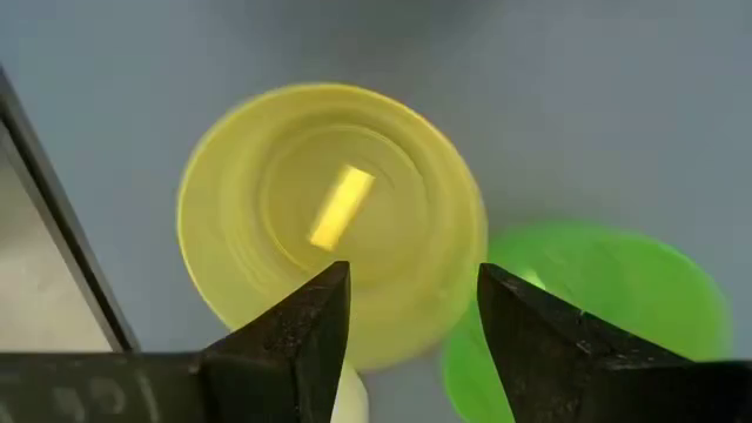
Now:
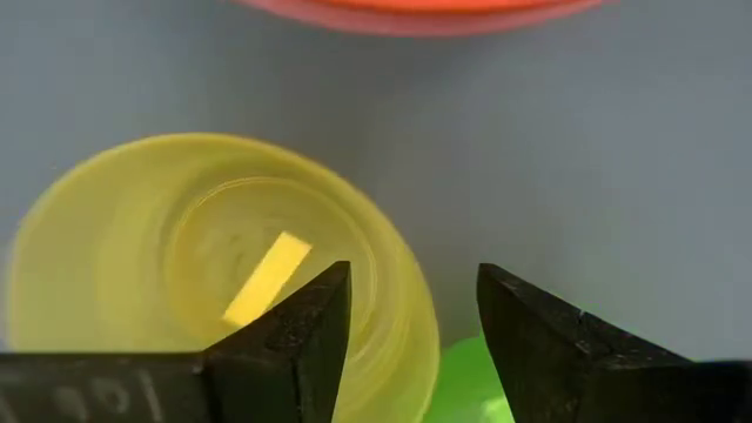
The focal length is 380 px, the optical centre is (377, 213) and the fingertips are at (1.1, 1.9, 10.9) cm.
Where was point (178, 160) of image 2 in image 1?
[274, 115]
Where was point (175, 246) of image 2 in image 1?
[268, 191]
